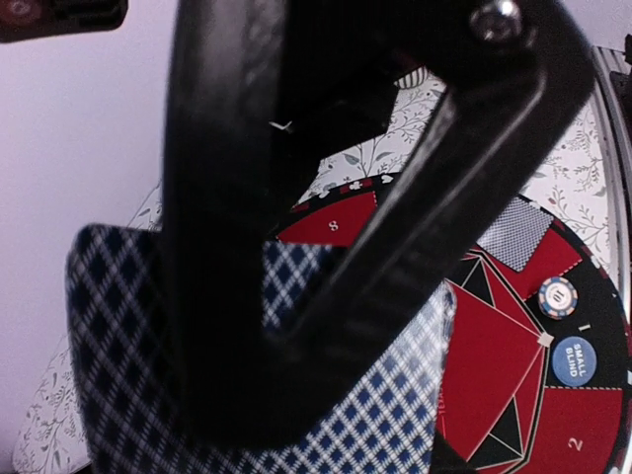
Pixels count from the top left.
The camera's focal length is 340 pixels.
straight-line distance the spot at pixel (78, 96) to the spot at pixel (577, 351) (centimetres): 71
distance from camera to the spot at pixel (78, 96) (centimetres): 41
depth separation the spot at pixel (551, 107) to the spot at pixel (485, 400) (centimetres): 21
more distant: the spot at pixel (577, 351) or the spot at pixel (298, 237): spot at pixel (298, 237)
